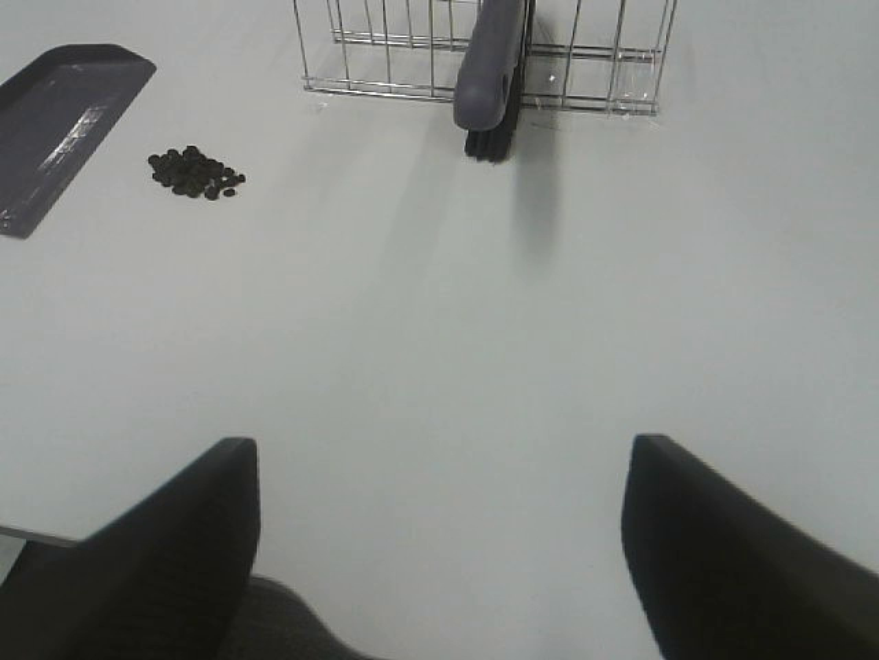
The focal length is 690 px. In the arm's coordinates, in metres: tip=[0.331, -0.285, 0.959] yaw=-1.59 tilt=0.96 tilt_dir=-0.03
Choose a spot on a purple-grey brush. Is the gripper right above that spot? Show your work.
Purple-grey brush: at (493, 76)
Where the gripper would land: below the image
Error right in the image ≈ 0.035 m
Error up in the image ≈ 0.261 m
Image right, in the arm's axes = (cos(yaw), sin(yaw)) = (cos(-1.59), sin(-1.59)) = (-0.019, -1.000)
Image up, in the arm's axes = (-sin(yaw), cos(yaw)) = (1.000, -0.019)
Move = error right × image right + error up × image up = 0.035 × (-0.019, -1.000) + 0.261 × (1.000, -0.019) = (0.260, -0.040) m
New position = tip + move = (0.331, -0.285) + (0.260, -0.040) = (0.591, -0.325) m
Distance to move = √(0.260² + (-0.040)²) = 0.263 m
Lined up (within 0.02 m)? 0.263 ≥ 0.02, so no
